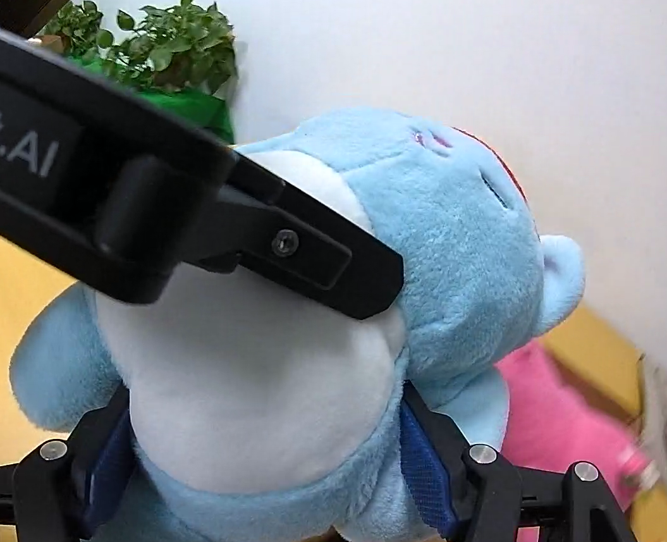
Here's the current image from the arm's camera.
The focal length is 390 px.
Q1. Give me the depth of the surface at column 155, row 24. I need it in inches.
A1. 38.9 in.

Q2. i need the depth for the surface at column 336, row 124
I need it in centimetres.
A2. 10.3 cm.

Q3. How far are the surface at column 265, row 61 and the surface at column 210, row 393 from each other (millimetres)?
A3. 1246 mm.

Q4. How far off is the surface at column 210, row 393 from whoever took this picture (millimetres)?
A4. 79 mm.

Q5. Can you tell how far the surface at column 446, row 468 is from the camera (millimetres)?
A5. 80 mm.

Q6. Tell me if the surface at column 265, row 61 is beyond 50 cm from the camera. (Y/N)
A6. Y.

